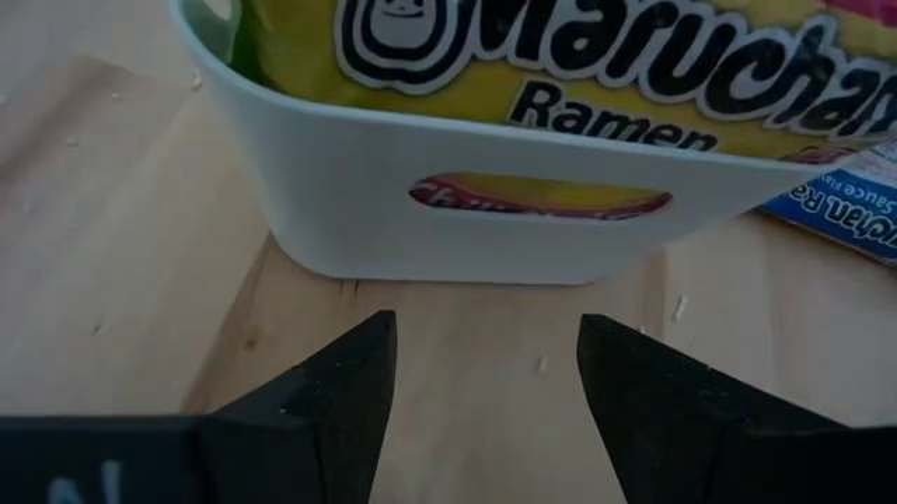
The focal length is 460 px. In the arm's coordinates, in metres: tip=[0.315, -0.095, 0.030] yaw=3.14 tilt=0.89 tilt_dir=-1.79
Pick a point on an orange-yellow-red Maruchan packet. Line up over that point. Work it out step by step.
Orange-yellow-red Maruchan packet: at (749, 77)
Going straight down, the gripper lands at: (454, 374)
Gap right in the picture ≈ 0.018 m
Gap up in the picture ≈ 0.018 m
Picture right, in the arm's axes = (cos(yaw), sin(yaw)) = (cos(3.14), sin(3.14)) = (-1.000, 0.002)
Picture up, in the arm's axes = (-sin(yaw), cos(yaw)) = (-0.002, -1.000)
Move = gap right × picture right + gap up × picture up = 0.018 × (-1.000, 0.002) + 0.018 × (-0.002, -1.000) = (-0.018, -0.018) m
Target = tip + move = (0.315, -0.095) + (-0.018, -0.018) = (0.297, -0.113) m
Distance to move = √((-0.018)² + (-0.018)²) = 0.025 m
Lined up to begin with (within 0.02 m)? 0.025 ≥ 0.02, so no
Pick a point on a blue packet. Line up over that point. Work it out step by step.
Blue packet: at (843, 205)
Going straight down, the gripper lands at: (454, 374)
Gap right in the picture ≈ 0.161 m
Gap up in the picture ≈ 0.072 m
Picture right, in the arm's axes = (cos(yaw), sin(yaw)) = (cos(3.14), sin(3.14)) = (-1.000, 0.002)
Picture up, in the arm's axes = (-sin(yaw), cos(yaw)) = (-0.002, -1.000)
Move = gap right × picture right + gap up × picture up = 0.161 × (-1.000, 0.002) + 0.072 × (-0.002, -1.000) = (-0.161, -0.072) m
Target = tip + move = (0.315, -0.095) + (-0.161, -0.072) = (0.154, -0.167) m
Distance to move = √((-0.161)² + (-0.072)²) = 0.176 m
Lined up to begin with (within 0.02 m)? 0.176 ≥ 0.02, so no
